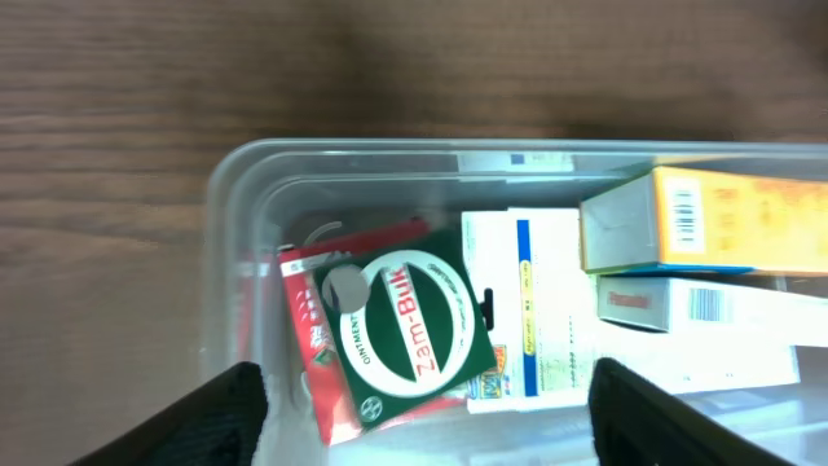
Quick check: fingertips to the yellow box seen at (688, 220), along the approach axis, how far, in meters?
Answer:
0.082 metres
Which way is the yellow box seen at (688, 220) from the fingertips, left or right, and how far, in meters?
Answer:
right by 0.110 metres
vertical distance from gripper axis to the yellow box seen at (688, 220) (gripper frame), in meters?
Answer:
up by 0.003 metres
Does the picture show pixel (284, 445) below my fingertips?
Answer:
yes
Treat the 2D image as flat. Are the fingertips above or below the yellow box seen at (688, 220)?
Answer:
below
